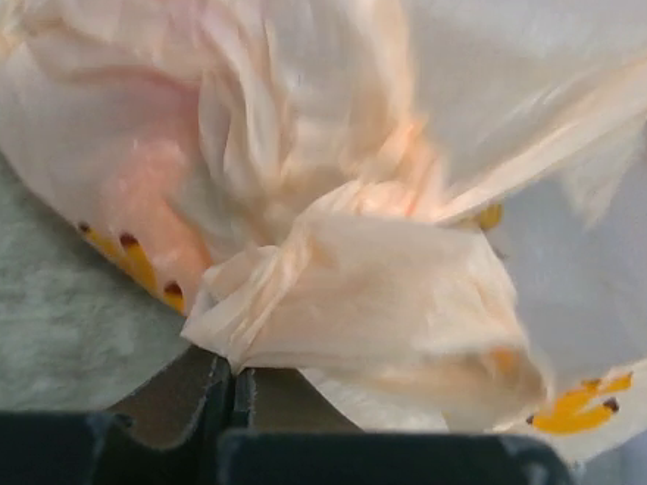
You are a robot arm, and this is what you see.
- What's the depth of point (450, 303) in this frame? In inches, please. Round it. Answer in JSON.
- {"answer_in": 5}
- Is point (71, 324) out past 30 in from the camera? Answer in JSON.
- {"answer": false}
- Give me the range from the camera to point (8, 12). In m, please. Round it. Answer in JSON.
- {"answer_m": 0.23}
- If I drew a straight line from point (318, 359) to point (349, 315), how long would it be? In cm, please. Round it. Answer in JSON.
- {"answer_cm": 1}
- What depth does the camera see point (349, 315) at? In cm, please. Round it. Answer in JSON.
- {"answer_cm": 12}
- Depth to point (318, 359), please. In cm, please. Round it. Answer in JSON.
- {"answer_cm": 11}
